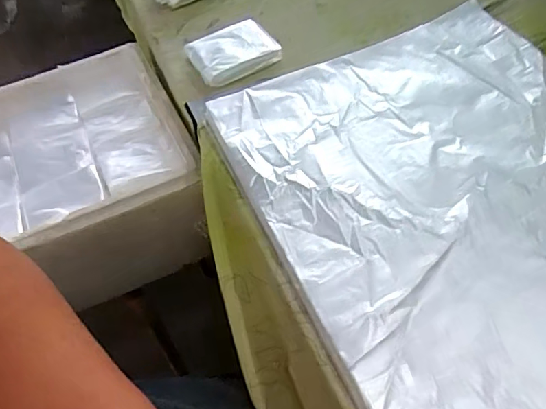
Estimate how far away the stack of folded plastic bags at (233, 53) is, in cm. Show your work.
Opposite edges: (194, 69), (271, 37)
Physical size ~ 8.8 cm
Apparent size = sqrt((271 - 194)**2 + (69 - 37)**2) = 83 px
Focal length ~ 490 px
Depth = focal length * physical size / apparent size = 490 * 8.8 / 83 = 52.0 cm
